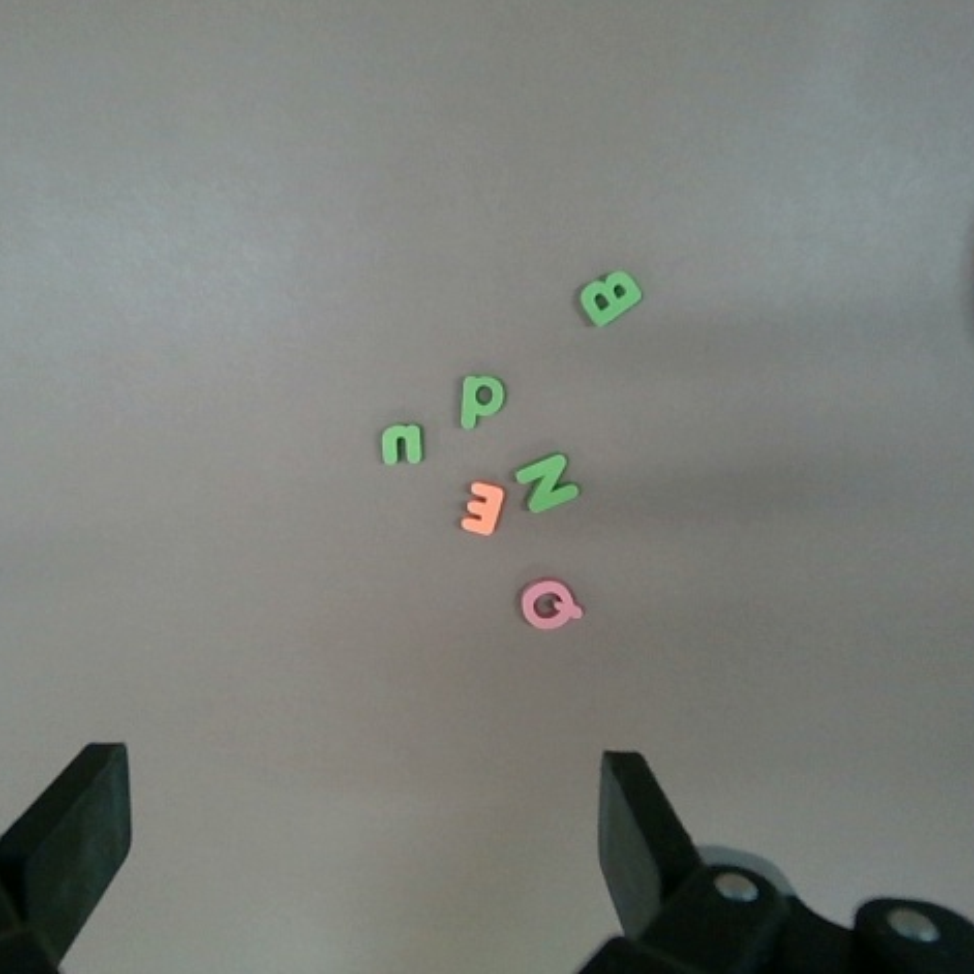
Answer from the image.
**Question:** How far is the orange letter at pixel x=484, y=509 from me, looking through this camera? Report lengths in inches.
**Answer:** Looks like 19.9 inches.

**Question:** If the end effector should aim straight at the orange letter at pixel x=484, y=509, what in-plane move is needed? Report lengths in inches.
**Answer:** You'd go 2.1 inches right and 0.7 inches up.

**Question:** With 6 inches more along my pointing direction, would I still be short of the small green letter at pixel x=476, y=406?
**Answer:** Yes

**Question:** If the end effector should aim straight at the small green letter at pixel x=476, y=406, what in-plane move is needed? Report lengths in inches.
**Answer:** The offset is 1.8 inches right and 3.2 inches up.

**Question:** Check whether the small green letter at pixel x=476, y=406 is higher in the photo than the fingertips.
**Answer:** Yes.

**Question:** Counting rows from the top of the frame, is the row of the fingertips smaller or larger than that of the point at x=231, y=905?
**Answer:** The row number is smaller for the fingertips.

